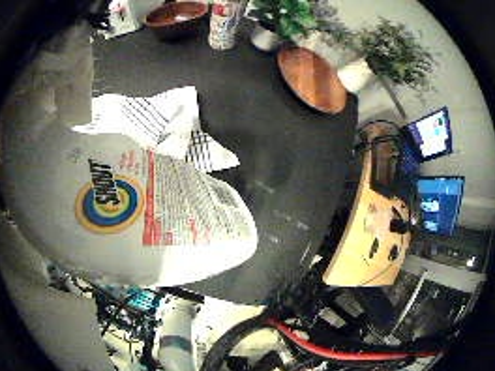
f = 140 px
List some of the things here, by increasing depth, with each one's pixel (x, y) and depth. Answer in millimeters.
striped white cloth: [167, 122], 200 mm
brown wooden bowl: [312, 79], 321 mm

